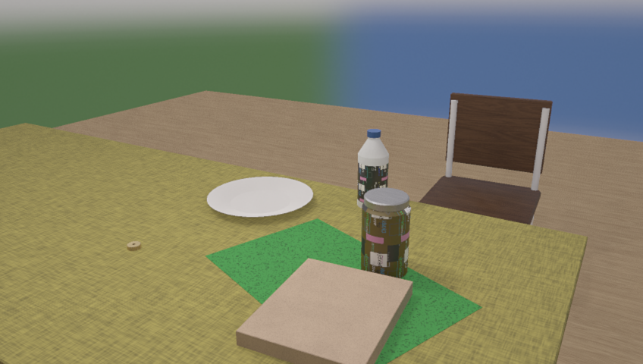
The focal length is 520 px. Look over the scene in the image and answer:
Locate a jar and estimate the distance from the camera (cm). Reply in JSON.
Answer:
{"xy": [385, 232], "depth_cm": 83.7}

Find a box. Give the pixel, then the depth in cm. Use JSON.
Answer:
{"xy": [327, 315], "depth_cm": 74.7}

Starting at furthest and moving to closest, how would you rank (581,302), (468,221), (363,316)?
1. (581,302)
2. (468,221)
3. (363,316)

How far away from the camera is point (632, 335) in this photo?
6.718 feet

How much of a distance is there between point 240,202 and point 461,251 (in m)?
0.510

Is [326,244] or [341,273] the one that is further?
[326,244]

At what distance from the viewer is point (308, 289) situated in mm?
813

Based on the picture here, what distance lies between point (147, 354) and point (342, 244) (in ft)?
1.383

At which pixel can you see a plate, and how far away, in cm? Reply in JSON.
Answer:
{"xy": [259, 196], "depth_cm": 123.0}

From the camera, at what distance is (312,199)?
48.20 inches

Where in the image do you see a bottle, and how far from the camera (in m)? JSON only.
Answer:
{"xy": [371, 165], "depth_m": 1.122}

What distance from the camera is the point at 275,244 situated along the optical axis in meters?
1.009

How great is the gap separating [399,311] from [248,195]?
0.570 meters

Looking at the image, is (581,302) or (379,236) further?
(581,302)

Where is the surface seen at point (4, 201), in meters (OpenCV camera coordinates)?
(-0.751, 0.046, 1.231)

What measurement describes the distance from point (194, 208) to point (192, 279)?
1.017 ft

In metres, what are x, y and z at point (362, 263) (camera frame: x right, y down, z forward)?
(0.071, 0.139, 0.888)

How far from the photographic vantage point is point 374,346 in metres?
0.682

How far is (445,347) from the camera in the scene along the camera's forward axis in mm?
719

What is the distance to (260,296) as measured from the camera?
840 mm

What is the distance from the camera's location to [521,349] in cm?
71.4
